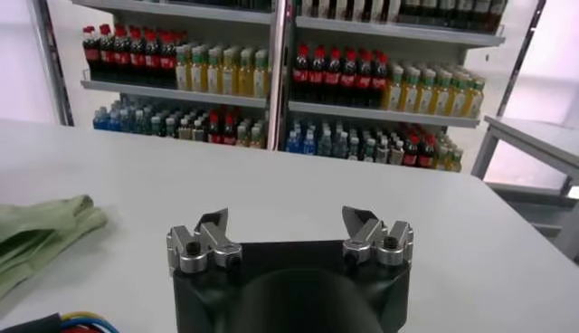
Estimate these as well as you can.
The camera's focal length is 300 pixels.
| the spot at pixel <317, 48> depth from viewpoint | 1.35 m |
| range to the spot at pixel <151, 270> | 0.31 m |
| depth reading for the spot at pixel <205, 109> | 1.67 m |
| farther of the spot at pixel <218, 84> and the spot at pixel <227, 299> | the spot at pixel <218, 84> |
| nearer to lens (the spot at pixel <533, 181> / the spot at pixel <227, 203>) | the spot at pixel <227, 203> |
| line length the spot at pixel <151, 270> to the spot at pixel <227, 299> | 0.21 m |
